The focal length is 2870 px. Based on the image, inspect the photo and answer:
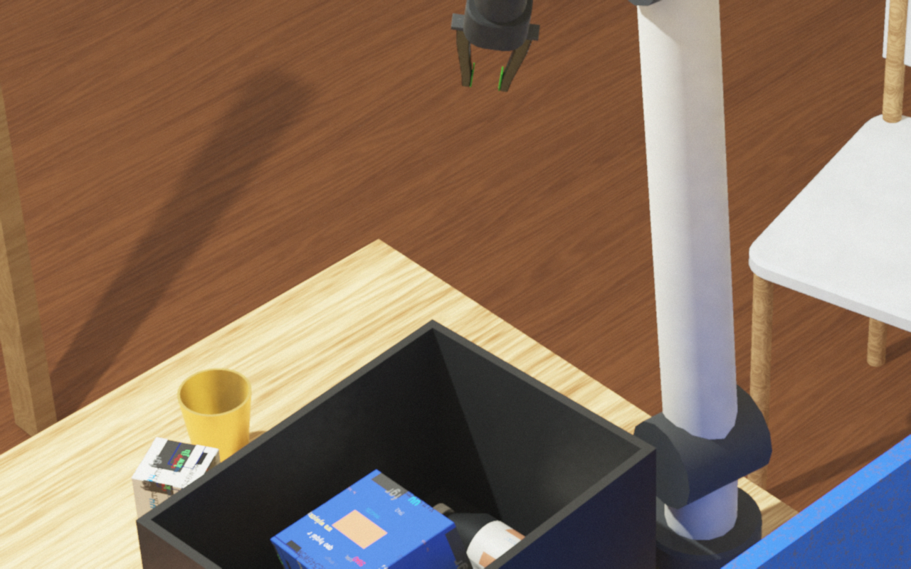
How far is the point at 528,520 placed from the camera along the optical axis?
9.698 feet

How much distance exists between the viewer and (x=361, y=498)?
2.727 meters

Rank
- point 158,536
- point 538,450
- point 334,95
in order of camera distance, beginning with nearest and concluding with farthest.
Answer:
point 158,536
point 538,450
point 334,95

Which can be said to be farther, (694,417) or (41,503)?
(41,503)

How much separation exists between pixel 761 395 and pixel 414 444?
1207 millimetres

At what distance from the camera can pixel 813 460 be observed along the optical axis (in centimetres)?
429.4

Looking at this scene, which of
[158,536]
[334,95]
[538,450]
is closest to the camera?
[158,536]

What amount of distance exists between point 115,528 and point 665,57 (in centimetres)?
82.8

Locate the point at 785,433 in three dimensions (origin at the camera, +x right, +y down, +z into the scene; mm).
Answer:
(498, 225, 4344)

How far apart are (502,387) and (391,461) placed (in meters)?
0.161

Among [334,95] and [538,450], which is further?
[334,95]

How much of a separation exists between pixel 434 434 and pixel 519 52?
16.09 inches

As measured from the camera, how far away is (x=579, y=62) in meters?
5.154

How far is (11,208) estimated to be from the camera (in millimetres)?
4131

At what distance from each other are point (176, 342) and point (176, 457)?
1687mm

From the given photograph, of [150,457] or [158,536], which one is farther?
[150,457]

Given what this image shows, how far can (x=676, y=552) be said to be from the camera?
2.906 metres

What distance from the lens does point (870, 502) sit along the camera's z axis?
243.4cm

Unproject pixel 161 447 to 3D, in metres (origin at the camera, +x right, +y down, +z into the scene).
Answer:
(-0.298, 0.165, 2.910)

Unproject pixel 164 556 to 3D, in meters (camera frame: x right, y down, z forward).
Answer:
(-0.273, 0.255, 2.695)

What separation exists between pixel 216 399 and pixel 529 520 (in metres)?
0.378

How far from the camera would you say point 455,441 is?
117.42 inches

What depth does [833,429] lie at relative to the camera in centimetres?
434.6
